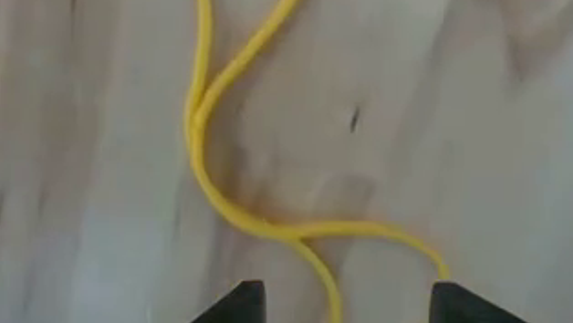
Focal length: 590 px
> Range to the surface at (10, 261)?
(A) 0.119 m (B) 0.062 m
(A)
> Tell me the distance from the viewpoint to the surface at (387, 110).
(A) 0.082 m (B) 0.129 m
(B)
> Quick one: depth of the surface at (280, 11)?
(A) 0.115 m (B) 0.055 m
(A)
